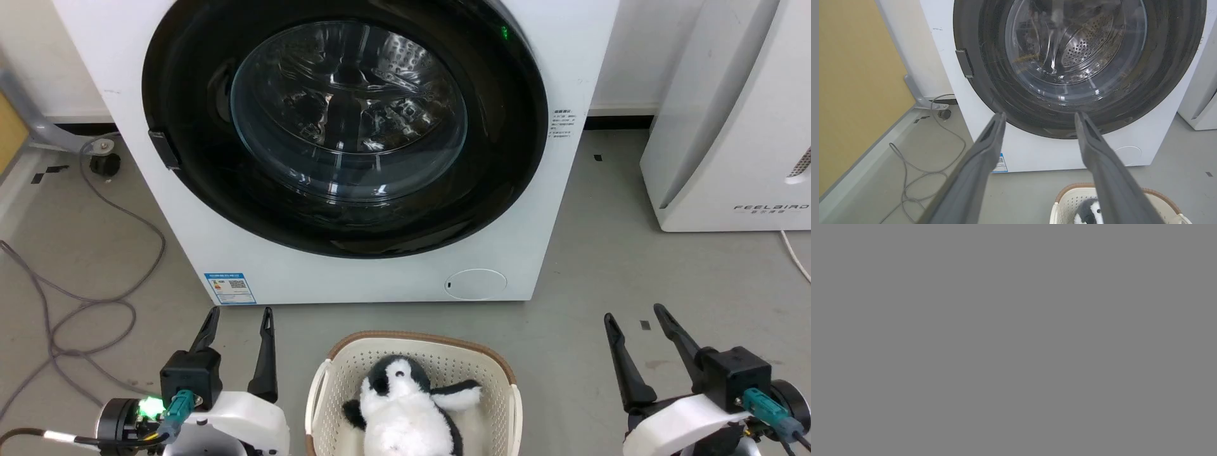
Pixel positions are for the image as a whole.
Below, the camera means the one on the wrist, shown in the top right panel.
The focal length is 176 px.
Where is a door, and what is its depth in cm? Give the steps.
Position in the image: (988, 79)
Opposite edges: (958, 60), (1191, 60)
Size in the image = 1191 − 958 = 233 px
True size ≈ 48.2 cm
Distance = focal length × true size ÷ size in the image = 176 × 48.2 ÷ 233 = 36.4 cm
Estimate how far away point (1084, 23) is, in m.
0.397
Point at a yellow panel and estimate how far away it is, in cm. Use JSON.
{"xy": [851, 72], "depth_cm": 65.5}
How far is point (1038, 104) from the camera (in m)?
0.454
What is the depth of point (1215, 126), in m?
0.759
